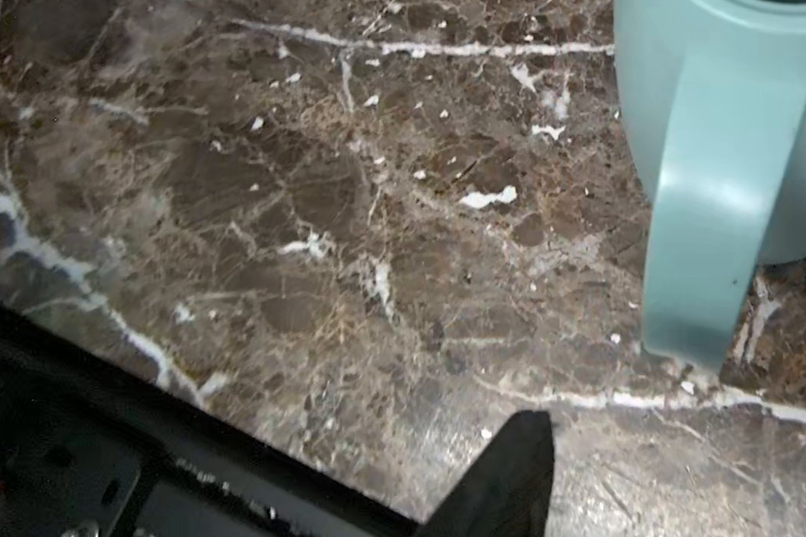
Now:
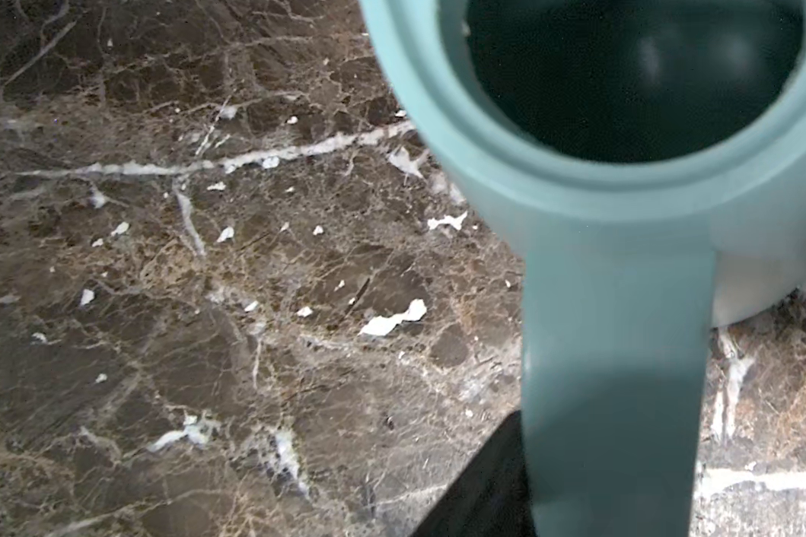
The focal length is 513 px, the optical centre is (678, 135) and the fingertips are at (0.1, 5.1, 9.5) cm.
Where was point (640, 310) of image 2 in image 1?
[752, 116]
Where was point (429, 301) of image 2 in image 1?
[520, 190]
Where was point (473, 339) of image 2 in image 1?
[549, 229]
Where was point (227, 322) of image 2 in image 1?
[358, 168]
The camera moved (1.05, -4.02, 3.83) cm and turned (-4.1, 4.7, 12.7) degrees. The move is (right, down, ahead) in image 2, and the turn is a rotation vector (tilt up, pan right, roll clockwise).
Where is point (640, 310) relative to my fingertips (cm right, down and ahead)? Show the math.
Match in image 1: (752, 116)
Lens distortion: small
Corrected for the turn = (752, 116) rotated by (4.1, -4.7, -12.7) degrees = (700, 68)
Disparity in y = 68 - 310 = -242 px
Pixels from centre = 68 - 135 = -67 px
Depth = (focal length × move down - pixels from centre × move ahead) / disparity = (513 × (-4.02) - (-67) × 3.83) / (-242) = (-2062.26 - (-256.61)) / (-242) = -1805.65 / (-242) = 7.5 cm
Right of the camera = (x - centre x) × depth / focal length = (640 - 678) × 7.5 / 513 = -0.6 cm
Down from the camera = (y - centre y) × depth / focal length = (310 - 135) × 7.5 / 513 = 2.6 cm
From the fingertips = (right, down, depth) - fingertips = (-0.6, 2.6, 7.5) - (0.1, 5.1, 9.5) = (-0.7, -2.5, -2.0) cm
Would the fingertips close on that exact spot? no
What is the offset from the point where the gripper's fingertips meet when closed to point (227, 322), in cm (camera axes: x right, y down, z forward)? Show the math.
Match in image 1: (358, 168)
Lens distortion: small, but non-square pixels can throw off triangulation
Depth by eye ≈ 23.1 cm
Right of the camera ≈ -20.4 cm
Down from the camera ≈ 7.9 cm
From the fingertips = (right, down, depth) - fingertips = (-20.4, 7.9, 23.1) - (0.1, 5.1, 9.5) = (-20.5, 2.8, 13.6) cm
Would the fingertips close on that exact spot? no
